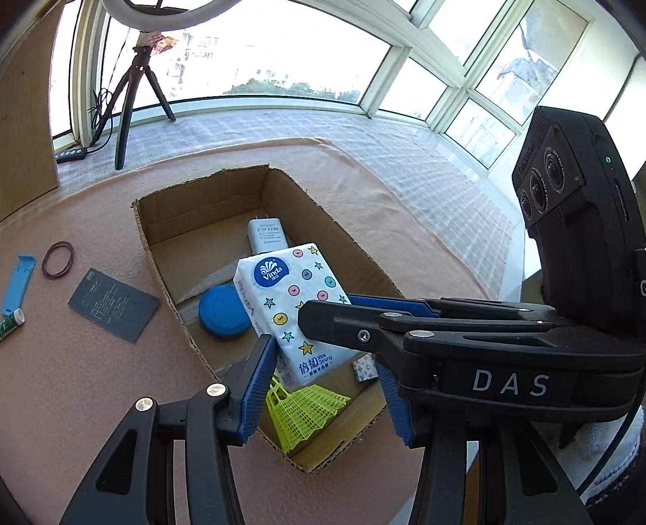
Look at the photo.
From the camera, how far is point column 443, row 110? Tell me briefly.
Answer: Maybe 120.6 cm.
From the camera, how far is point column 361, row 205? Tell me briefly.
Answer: Maybe 41.9 cm.
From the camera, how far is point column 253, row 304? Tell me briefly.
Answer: Maybe 12.9 cm.
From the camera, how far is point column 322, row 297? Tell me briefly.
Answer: Maybe 13.8 cm.
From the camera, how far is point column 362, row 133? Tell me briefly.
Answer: Maybe 69.5 cm.
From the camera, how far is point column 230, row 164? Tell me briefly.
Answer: Maybe 36.5 cm.
